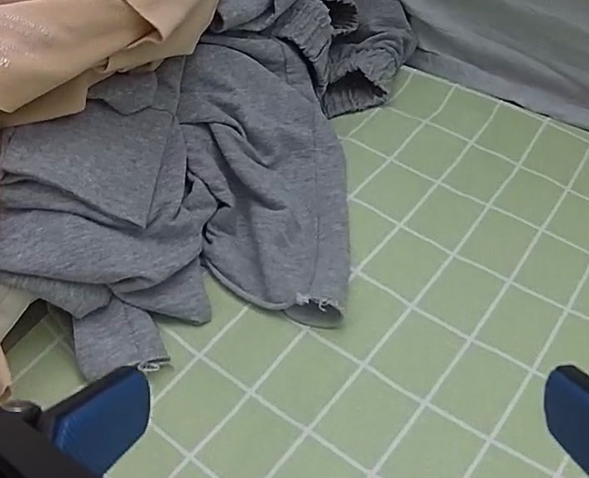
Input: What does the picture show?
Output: A pile of grey and peach-coloured clothes lies on a green surface with a white grid pattern, with two blue-padded gripper fingers at the lower edges.
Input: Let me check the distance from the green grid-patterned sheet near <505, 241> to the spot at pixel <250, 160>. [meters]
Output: Looks like 0.163 m.
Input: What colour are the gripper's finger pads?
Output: Dark blue
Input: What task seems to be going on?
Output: The gripper seems to be about to pick up or sort clothes from a pile.
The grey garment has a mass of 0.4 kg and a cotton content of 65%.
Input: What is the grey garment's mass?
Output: The grey garment's mass is 0.4 kg.
